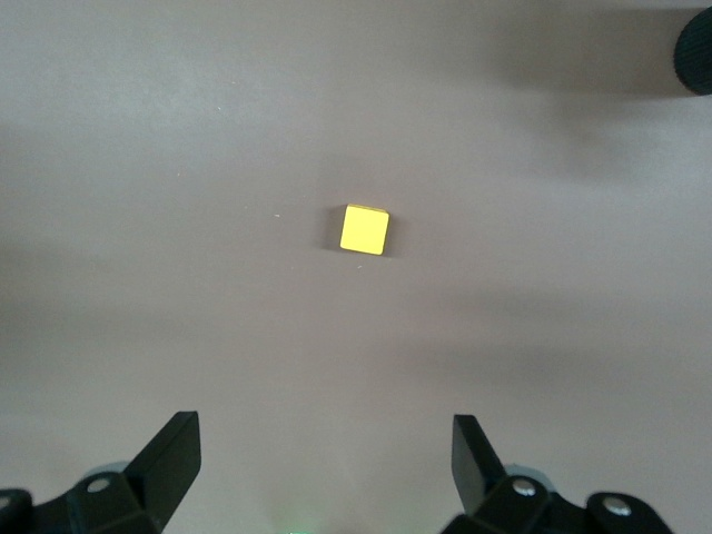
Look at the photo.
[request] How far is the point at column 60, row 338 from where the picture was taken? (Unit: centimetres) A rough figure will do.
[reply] Estimated at 58 centimetres.
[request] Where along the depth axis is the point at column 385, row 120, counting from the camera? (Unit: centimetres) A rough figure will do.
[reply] Looks like 52 centimetres.
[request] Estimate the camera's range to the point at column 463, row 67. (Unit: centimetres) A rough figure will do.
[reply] Its depth is about 51 centimetres.
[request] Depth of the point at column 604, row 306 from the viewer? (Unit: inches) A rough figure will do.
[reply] Somewhere near 22 inches.
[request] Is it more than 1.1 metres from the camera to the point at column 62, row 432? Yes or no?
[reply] no
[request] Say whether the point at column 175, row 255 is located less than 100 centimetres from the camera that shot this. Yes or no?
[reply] yes
